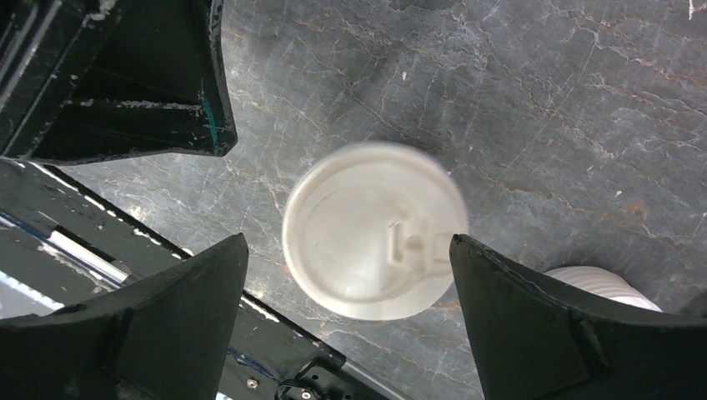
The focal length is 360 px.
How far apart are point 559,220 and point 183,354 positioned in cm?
28.8

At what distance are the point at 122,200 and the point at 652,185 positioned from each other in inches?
16.57

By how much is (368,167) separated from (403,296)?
6.3 centimetres

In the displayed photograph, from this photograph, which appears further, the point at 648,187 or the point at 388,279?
the point at 648,187

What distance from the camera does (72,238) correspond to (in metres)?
0.308

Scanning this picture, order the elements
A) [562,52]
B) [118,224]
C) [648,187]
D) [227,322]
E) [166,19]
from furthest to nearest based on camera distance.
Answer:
[118,224] → [648,187] → [562,52] → [227,322] → [166,19]

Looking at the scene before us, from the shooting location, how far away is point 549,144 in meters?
0.266

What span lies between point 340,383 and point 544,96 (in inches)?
12.14

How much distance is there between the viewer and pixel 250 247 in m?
0.306

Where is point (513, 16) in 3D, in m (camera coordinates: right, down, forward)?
(0.107, -0.122, 0.236)

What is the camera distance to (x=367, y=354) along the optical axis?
0.344 meters

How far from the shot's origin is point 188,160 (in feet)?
0.917

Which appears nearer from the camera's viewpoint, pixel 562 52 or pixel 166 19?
pixel 166 19

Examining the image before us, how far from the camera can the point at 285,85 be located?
25.7cm

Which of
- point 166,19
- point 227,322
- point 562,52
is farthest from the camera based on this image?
point 562,52

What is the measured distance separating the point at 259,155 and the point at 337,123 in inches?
2.55

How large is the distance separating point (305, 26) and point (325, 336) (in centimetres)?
26.3

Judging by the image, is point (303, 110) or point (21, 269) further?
point (21, 269)

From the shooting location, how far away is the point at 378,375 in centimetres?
35.3

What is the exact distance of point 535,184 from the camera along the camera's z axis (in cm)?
27.8

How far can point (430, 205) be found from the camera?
161 mm

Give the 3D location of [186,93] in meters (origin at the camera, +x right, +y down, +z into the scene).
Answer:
(-0.056, -0.036, 0.121)

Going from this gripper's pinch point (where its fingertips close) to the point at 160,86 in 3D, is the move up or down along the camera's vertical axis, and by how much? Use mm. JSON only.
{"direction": "up", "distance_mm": 53}

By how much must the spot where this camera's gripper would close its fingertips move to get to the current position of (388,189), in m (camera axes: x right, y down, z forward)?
(0.018, -0.022, 0.009)

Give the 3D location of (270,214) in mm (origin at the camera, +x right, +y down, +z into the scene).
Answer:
(-66, 11, 294)

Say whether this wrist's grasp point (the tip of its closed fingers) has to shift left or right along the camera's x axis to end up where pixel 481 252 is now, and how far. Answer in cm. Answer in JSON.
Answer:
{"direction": "right", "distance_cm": 4.4}

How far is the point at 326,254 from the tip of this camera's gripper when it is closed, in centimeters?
1.9
